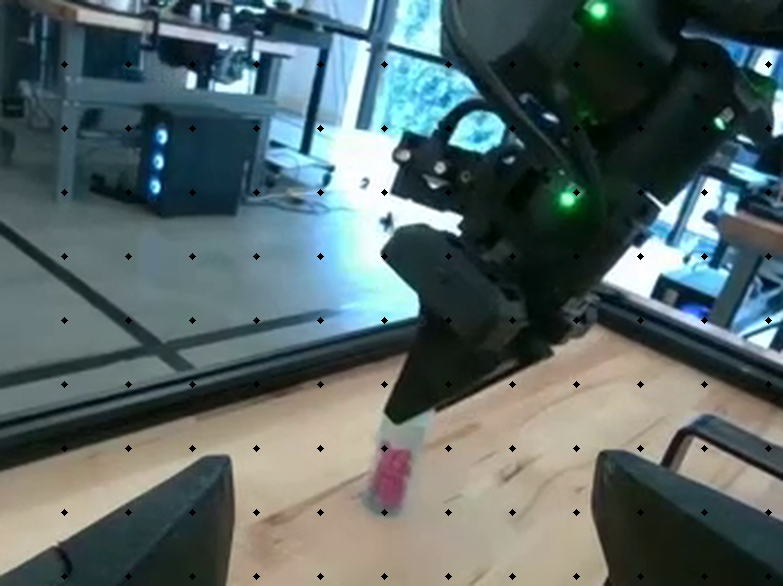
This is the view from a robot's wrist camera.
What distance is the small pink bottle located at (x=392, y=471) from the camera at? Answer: ~38.6 cm
